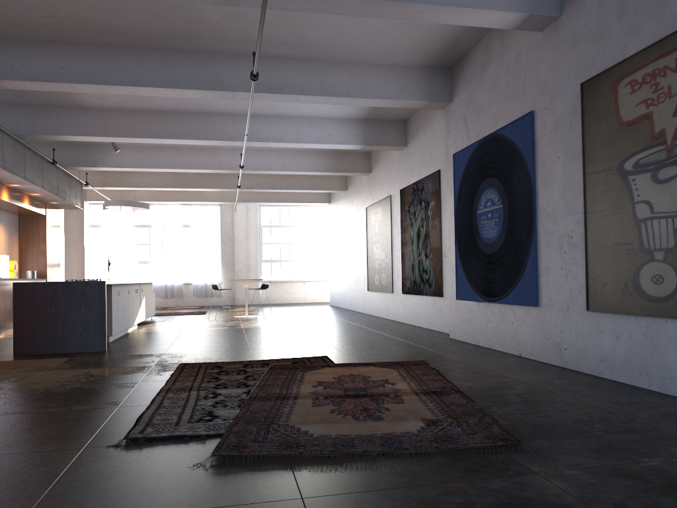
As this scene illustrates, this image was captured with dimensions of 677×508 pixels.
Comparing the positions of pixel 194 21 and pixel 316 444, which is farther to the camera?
pixel 194 21

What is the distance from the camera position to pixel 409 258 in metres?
11.4

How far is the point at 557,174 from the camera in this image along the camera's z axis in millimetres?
5891

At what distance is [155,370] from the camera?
6.19 m

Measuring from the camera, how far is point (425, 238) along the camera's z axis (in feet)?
34.3

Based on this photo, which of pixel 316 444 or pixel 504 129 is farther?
pixel 504 129

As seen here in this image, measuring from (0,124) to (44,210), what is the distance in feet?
10.8

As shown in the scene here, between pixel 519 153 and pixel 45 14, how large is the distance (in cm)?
557

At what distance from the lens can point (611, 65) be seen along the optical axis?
504cm

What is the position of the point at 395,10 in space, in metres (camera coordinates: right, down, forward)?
(0.31, -2.44, 5.58)

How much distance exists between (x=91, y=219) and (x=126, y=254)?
172cm

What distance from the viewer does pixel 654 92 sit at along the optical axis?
14.8 feet

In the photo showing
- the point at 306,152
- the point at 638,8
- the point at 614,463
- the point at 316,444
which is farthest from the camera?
the point at 306,152

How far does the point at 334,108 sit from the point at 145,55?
370 centimetres

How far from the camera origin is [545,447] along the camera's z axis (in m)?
3.15

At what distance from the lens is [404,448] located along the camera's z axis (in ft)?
10.3

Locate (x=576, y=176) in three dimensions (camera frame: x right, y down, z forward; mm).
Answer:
(2026, -859, 5560)

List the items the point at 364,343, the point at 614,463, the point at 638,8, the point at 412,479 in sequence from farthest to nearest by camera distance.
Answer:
1. the point at 364,343
2. the point at 638,8
3. the point at 614,463
4. the point at 412,479

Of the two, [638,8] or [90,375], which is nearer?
[638,8]

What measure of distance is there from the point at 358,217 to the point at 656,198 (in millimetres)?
11531

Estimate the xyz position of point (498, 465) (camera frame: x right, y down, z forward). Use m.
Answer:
(0.66, 0.97, 2.87)

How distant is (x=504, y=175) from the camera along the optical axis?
6.98 metres

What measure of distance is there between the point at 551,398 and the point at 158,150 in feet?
36.9
